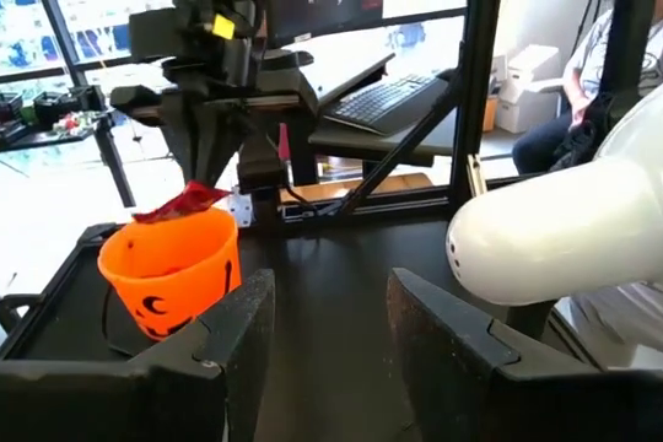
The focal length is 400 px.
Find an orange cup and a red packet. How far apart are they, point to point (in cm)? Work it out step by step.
Orange cup: pixel (167, 259), depth ≈ 59.5 cm
Red packet: pixel (198, 198), depth ≈ 33.6 cm
Gap across the image ≈ 12.8 cm
Depth gap = 59.5 - 33.6 = 25.9 cm
Straight-line distance = √(gap across the image² + depth gap²) = √(12.8² + 25.9²) = 28.9 cm
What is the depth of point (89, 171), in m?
3.489
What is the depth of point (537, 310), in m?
0.242
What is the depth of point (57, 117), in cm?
198.4
